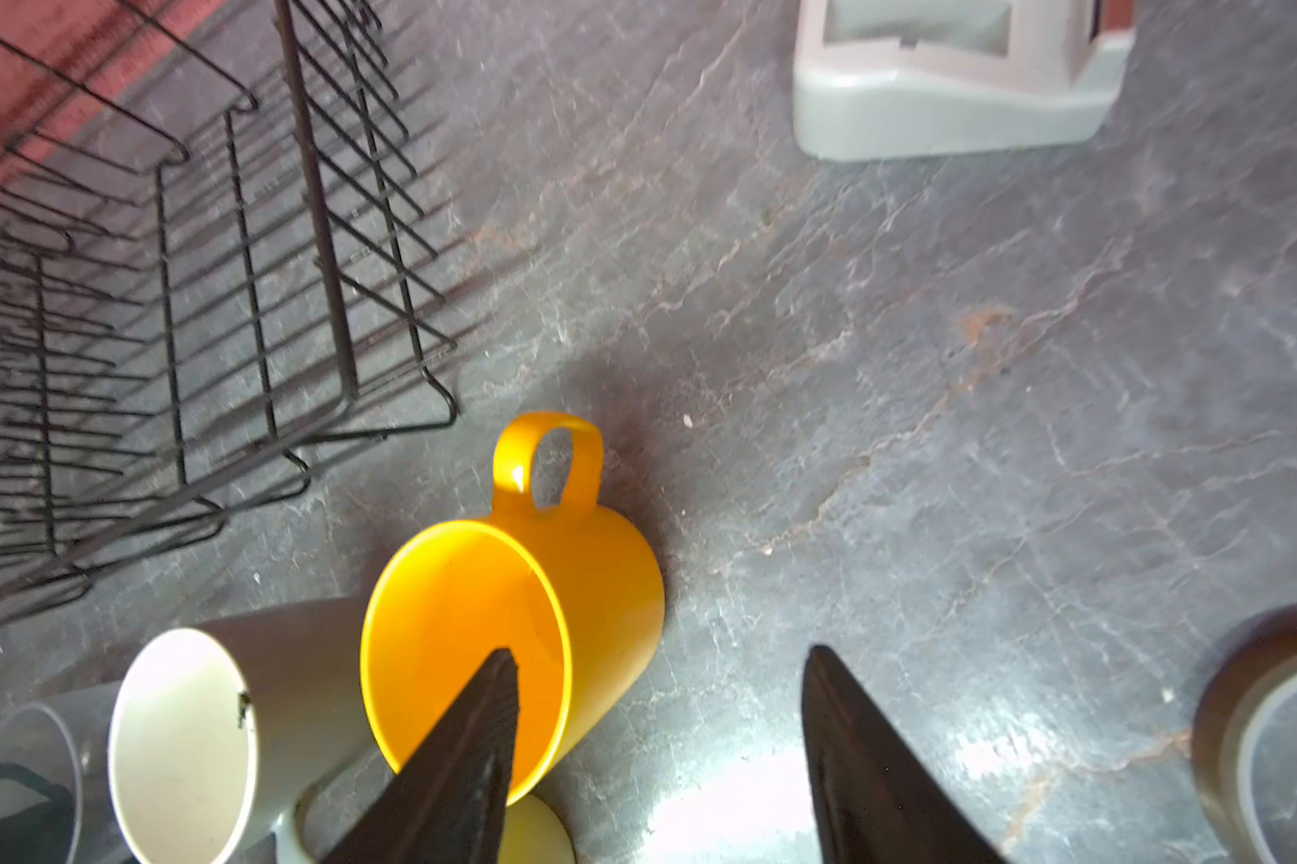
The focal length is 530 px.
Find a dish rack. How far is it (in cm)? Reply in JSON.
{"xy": [174, 299], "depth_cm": 39.6}
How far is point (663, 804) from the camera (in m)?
0.24
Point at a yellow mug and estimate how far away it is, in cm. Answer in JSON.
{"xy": [474, 589], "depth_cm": 22.0}
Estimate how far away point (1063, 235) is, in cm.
21.3
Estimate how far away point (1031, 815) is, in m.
0.19
